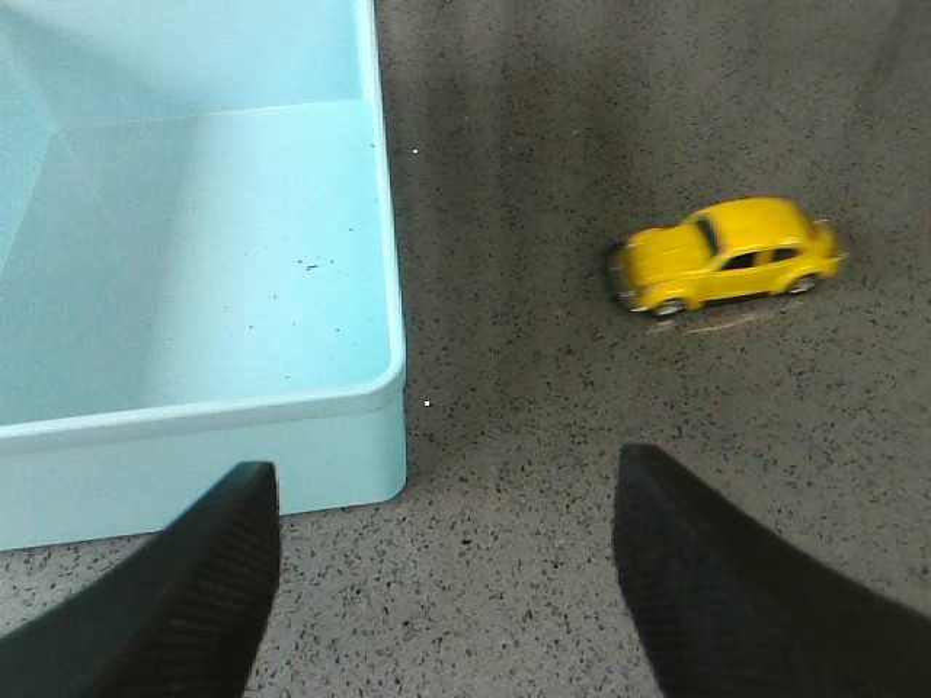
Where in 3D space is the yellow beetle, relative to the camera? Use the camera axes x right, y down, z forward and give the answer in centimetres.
(13.0, -3.2, 33.7)
